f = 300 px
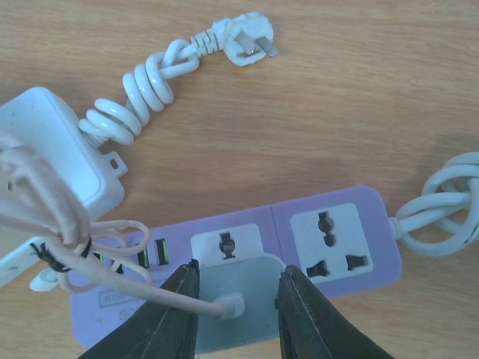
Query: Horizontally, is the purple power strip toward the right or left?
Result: Left
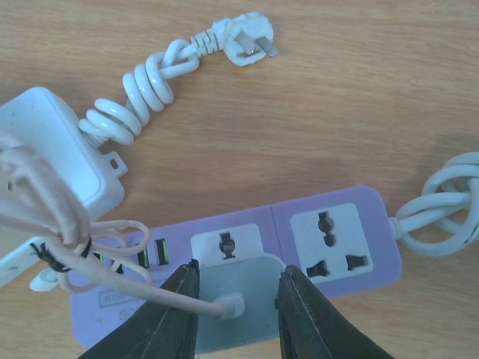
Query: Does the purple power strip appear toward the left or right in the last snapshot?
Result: Left
